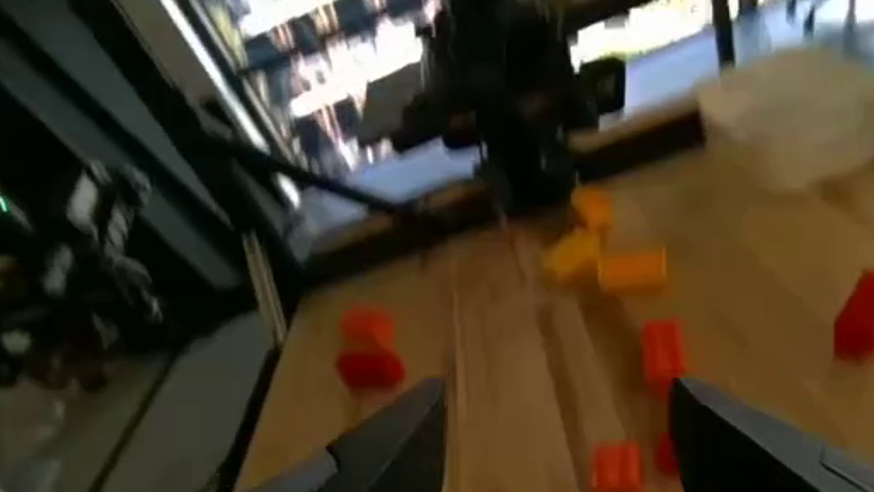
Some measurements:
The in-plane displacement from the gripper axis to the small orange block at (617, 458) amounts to 6 cm right and 18 cm down.
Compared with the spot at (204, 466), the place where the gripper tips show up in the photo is higher.
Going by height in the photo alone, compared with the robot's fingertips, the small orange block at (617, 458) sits lower.
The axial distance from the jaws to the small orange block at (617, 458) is 22 cm.
